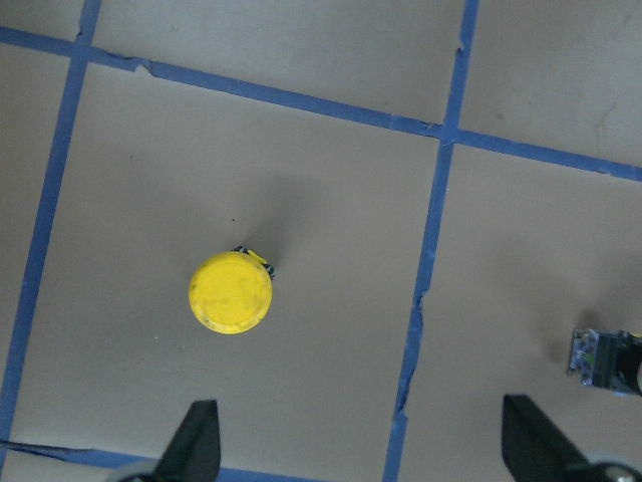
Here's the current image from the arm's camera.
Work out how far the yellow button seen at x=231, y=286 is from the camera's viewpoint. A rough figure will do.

Looks like 0.21 metres.

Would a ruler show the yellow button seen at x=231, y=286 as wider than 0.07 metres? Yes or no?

No.

